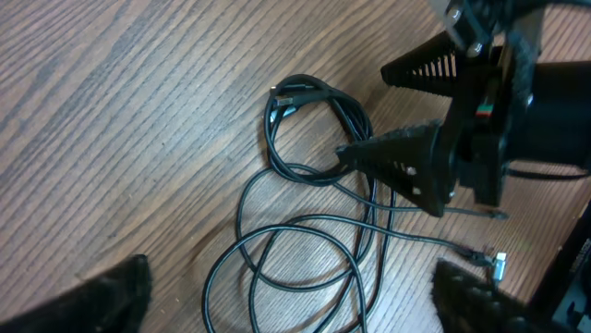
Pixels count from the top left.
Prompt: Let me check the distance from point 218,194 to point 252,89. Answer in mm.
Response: 93 mm

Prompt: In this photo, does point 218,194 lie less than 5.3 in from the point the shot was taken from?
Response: nope

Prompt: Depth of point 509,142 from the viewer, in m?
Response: 0.165 m

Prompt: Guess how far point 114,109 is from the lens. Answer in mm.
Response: 226 mm

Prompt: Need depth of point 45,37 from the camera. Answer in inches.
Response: 8.5 in

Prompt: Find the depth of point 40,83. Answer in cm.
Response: 21.3 cm

